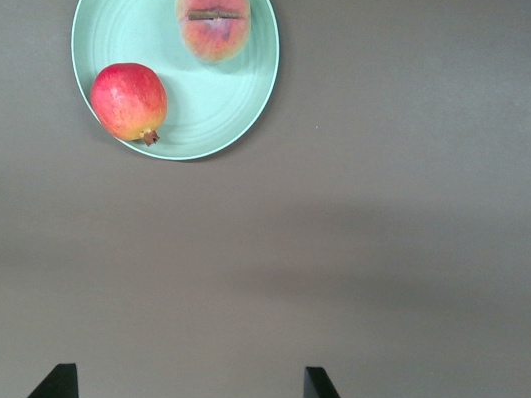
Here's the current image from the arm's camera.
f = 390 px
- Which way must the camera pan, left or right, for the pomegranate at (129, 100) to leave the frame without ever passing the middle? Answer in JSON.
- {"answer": "right"}
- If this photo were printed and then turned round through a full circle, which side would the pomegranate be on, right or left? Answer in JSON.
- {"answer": "left"}
